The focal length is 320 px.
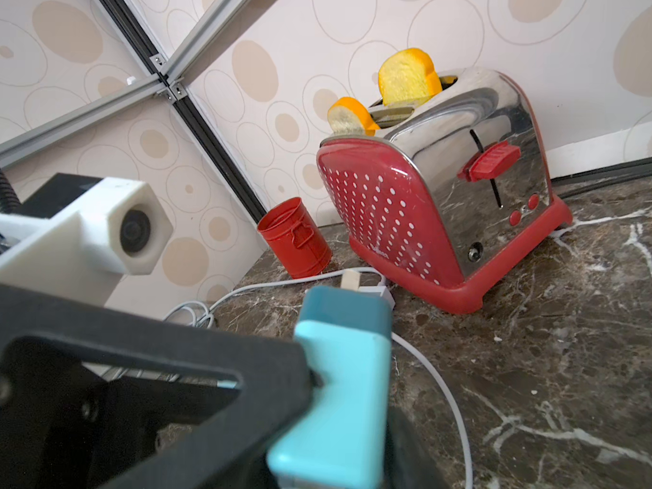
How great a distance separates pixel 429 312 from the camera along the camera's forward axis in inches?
14.89

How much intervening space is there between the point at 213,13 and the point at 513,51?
0.477 metres

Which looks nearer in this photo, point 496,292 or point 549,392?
point 549,392

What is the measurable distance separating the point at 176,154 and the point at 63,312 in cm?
75.2

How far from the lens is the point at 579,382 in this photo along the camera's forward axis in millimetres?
246

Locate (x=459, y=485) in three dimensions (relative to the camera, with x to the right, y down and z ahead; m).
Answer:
(0.100, 0.169, 0.238)

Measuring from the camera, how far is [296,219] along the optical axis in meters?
0.544

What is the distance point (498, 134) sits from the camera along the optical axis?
299 millimetres

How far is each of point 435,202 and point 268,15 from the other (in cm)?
45.7

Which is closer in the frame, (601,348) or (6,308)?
(6,308)

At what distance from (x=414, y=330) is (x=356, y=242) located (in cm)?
18.5

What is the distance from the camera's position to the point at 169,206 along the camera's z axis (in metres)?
0.717

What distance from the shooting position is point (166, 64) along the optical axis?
675 mm

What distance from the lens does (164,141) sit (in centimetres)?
72.2

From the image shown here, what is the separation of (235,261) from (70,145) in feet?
1.291

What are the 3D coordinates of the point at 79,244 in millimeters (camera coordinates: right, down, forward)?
(-94, 0, 123)

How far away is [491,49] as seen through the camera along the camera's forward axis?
0.430 m

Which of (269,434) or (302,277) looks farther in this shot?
(302,277)

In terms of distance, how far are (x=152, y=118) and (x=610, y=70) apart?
0.799 m

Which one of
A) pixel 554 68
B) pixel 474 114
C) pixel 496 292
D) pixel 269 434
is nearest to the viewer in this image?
pixel 269 434

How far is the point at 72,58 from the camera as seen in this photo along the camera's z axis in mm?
613

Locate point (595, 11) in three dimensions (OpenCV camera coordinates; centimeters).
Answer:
(30.7, -24.7, 36.1)

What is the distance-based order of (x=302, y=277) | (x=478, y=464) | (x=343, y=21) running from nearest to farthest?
(x=478, y=464) < (x=343, y=21) < (x=302, y=277)
